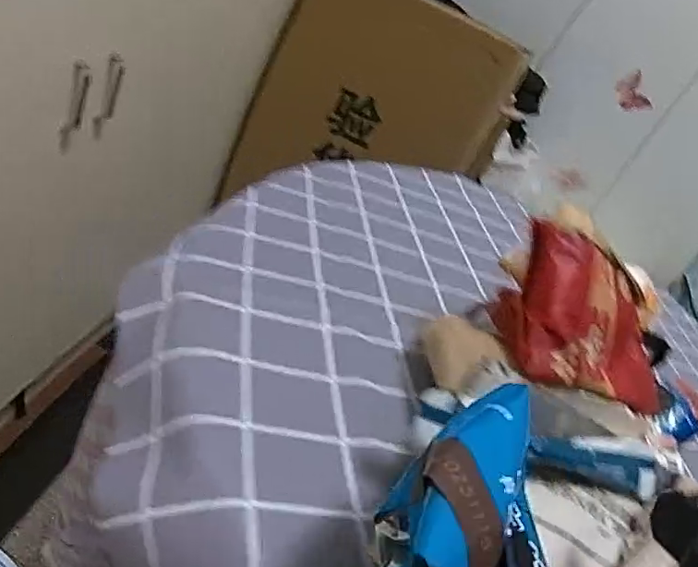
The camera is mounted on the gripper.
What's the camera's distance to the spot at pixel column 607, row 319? approx. 253mm
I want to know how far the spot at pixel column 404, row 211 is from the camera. approx. 423mm
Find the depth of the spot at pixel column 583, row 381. approx. 234mm
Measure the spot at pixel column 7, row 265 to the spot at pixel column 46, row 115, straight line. approx. 221mm
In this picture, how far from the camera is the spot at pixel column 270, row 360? approx. 235mm
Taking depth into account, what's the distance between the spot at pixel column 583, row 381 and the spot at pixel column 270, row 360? approx. 137mm
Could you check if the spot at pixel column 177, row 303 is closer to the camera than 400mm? yep
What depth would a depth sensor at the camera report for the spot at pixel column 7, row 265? approx. 729mm
